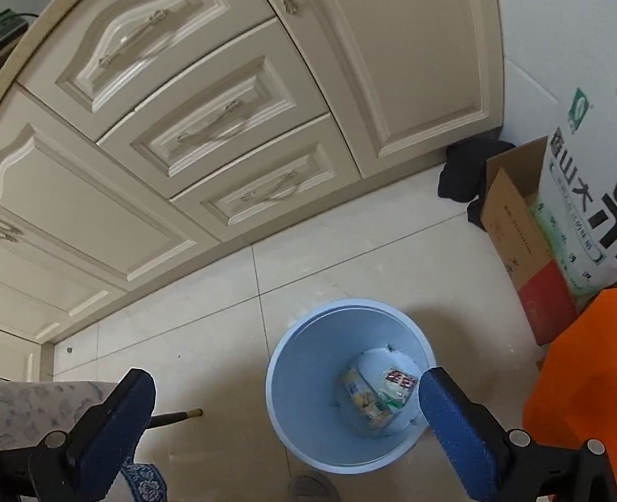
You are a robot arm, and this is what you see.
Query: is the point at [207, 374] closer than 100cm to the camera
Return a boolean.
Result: true
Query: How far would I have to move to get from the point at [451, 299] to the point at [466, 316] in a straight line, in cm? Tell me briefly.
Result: Looks like 5.1cm.
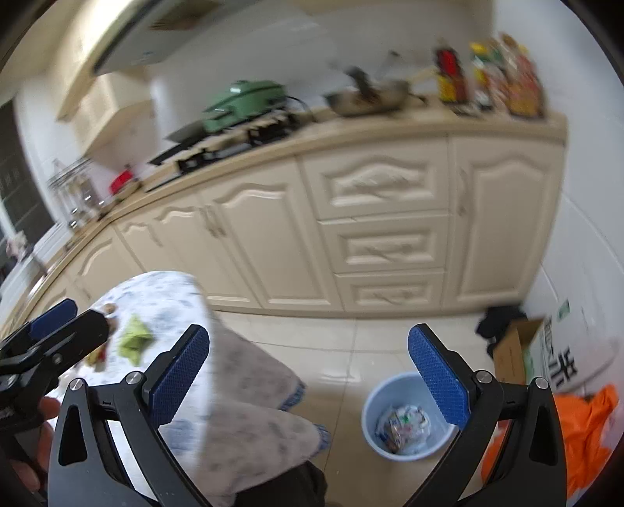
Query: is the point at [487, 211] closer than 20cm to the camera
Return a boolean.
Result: false
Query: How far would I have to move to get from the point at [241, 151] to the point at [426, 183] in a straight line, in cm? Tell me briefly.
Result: Looks like 59.0cm.
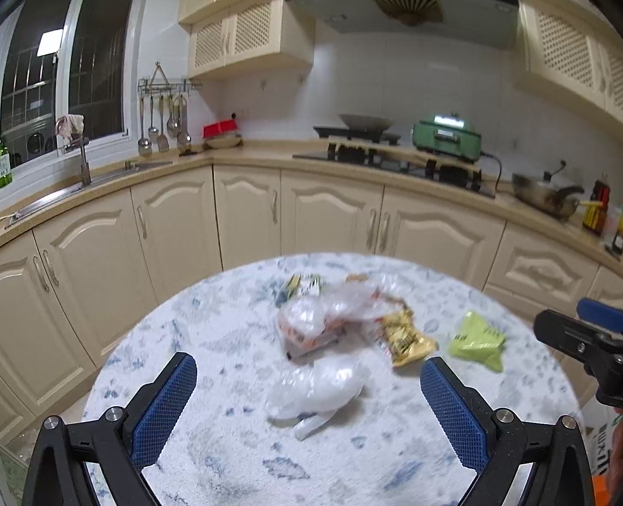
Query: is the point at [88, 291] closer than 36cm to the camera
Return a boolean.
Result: false
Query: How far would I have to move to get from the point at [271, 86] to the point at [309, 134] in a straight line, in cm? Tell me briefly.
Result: Looks like 44.0cm.
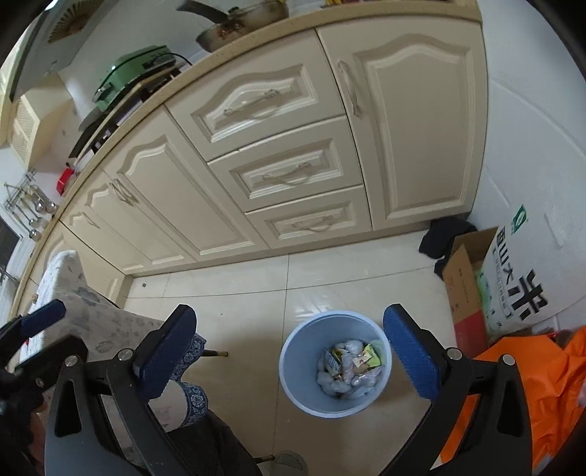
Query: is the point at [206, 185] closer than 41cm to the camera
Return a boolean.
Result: false
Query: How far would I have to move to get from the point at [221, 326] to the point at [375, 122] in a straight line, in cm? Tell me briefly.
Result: Looks like 93.8cm.
